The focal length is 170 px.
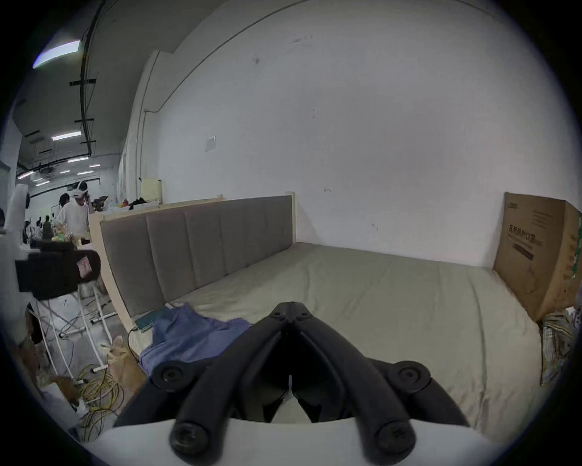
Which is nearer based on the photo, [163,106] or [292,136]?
[292,136]

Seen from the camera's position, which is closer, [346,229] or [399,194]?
[399,194]

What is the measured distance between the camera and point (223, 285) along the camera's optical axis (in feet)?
2.252

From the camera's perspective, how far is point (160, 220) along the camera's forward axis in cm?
49.3

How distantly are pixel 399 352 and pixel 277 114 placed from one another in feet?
5.157

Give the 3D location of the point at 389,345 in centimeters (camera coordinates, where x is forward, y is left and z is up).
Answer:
(34.2, -26.0, -29.4)

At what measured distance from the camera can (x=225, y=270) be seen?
2.537ft

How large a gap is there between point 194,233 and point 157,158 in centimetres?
333.6

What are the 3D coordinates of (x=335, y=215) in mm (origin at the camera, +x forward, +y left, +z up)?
(1131, -302, 120)

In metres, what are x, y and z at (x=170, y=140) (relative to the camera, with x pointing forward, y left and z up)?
(2.159, 2.031, 1.555)

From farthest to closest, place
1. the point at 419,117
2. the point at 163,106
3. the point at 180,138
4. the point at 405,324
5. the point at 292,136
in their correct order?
the point at 163,106 → the point at 180,138 → the point at 292,136 → the point at 419,117 → the point at 405,324

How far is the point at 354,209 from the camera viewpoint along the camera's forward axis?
3.456 ft

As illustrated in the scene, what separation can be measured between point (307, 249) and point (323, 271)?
34.0 cm

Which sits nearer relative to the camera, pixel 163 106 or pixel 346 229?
pixel 346 229

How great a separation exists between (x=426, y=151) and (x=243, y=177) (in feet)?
4.701

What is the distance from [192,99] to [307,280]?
2783mm

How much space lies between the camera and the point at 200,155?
1765 millimetres

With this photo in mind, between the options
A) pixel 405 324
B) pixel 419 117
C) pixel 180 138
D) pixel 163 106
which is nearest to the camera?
pixel 405 324

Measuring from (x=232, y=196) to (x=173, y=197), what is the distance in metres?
1.520

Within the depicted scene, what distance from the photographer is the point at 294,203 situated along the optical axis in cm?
126.3

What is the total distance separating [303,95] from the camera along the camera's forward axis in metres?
1.023

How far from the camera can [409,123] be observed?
73.2 cm

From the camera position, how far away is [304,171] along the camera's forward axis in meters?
1.175
